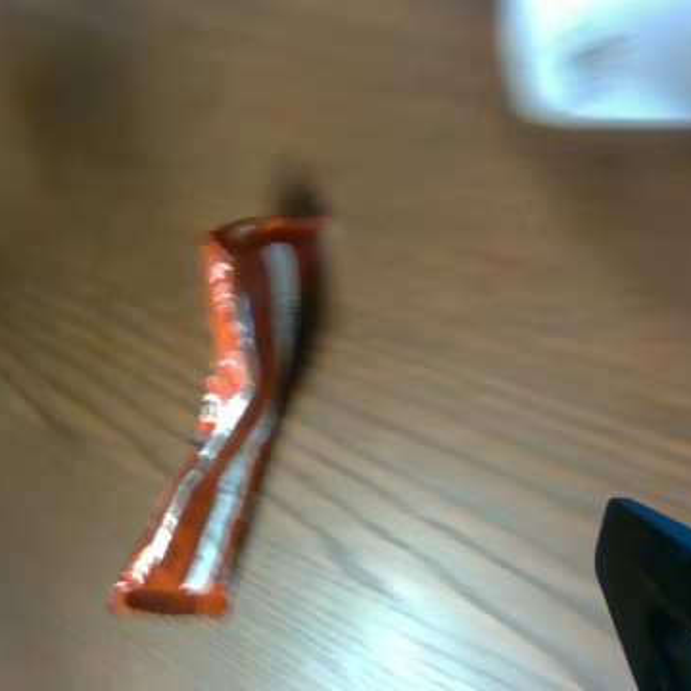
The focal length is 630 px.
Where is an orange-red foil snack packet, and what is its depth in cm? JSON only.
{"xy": [260, 252], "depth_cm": 23.5}
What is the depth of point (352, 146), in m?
0.249
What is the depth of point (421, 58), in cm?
23.6
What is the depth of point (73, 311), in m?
0.326
